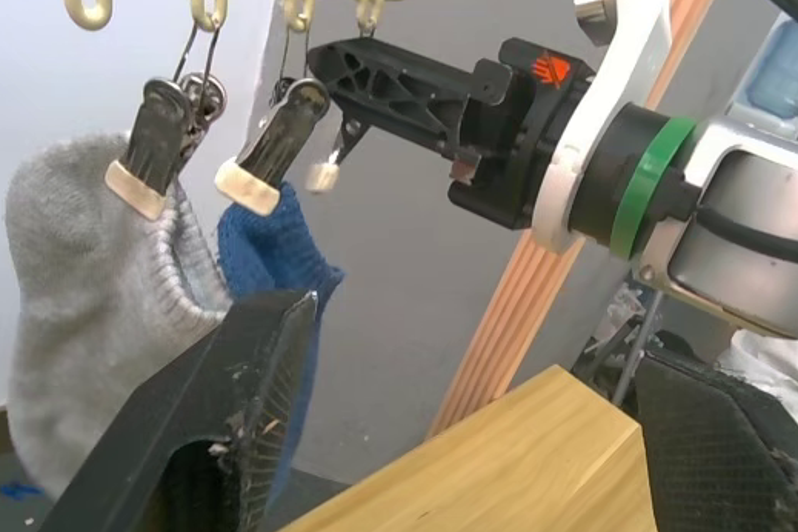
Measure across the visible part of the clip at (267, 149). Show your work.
Real size ≈ 4.5 cm
Edge pixels: (239, 204), (305, 79)
Size in the image = sqrt((305 - 239)^2 + (204 - 79)^2) = 141 px
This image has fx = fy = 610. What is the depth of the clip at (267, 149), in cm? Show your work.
Distance = focal length * real size / size in the image = 610 * 4.5 / 141 = 19.5 cm
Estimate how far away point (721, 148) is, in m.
0.162
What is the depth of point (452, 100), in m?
0.176
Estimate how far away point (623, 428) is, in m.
0.517
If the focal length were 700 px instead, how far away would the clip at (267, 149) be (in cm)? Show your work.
Distance = focal length * real size / size in the image = 700 * 4.5 / 141 = 22.3 cm
